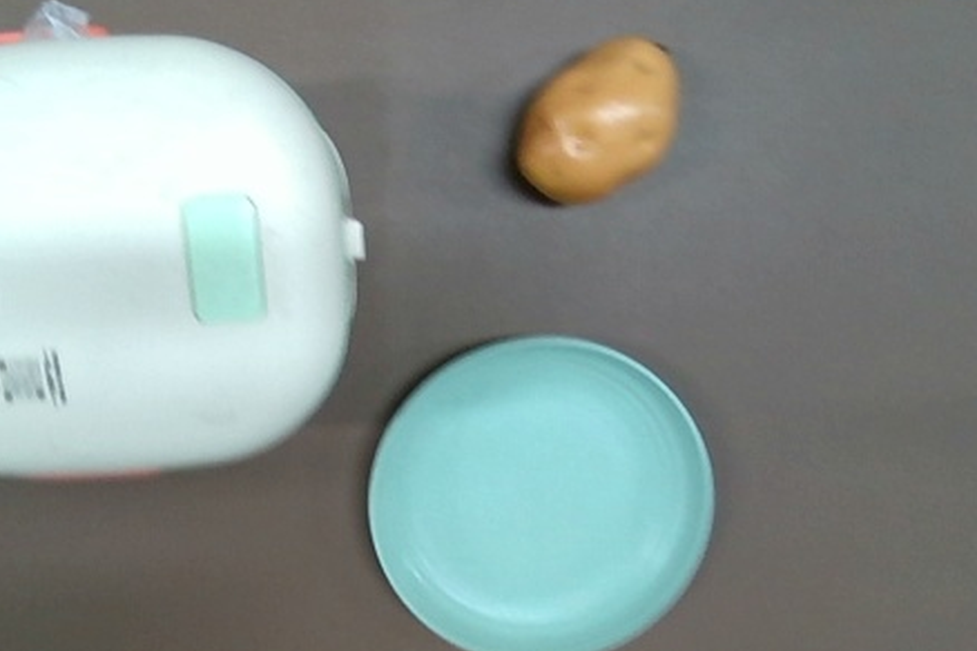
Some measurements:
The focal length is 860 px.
The estimate for the length of the pale green button located at (219, 226) is 4cm.
The picture puts the pale green round plate located at (540, 475) at a depth of 51cm.
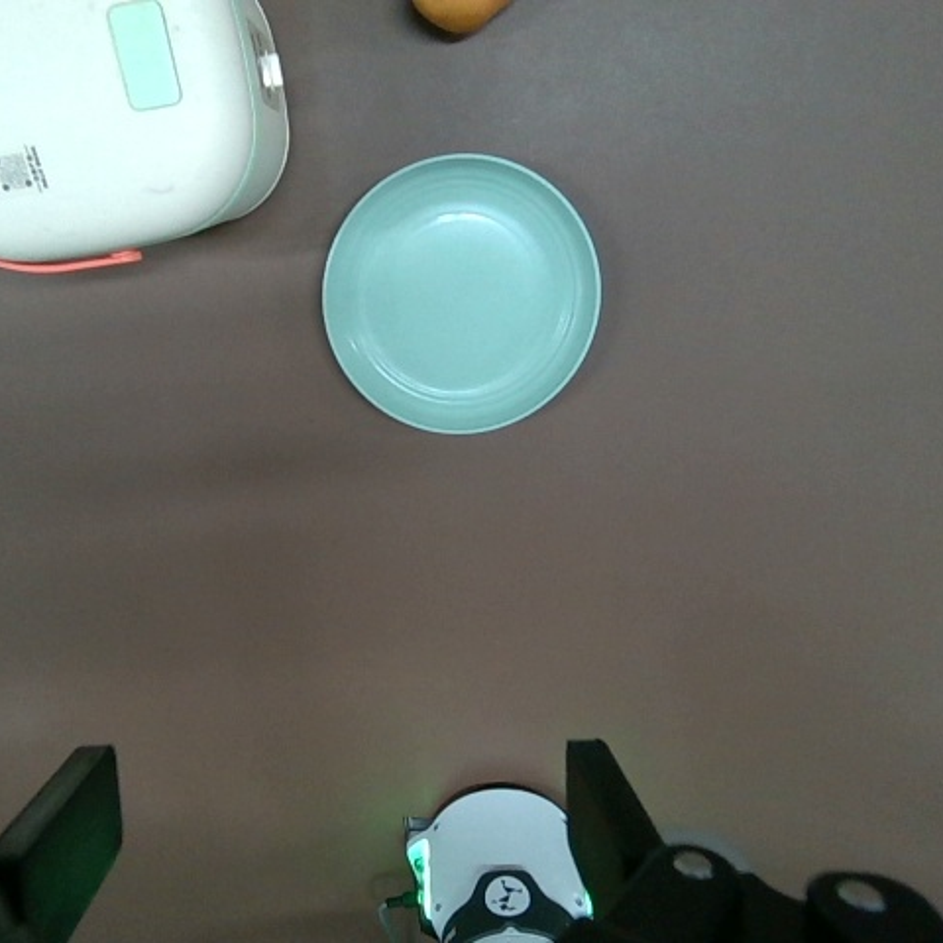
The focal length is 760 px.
The picture puts the pale green round plate located at (460, 279) at a depth of 55cm.
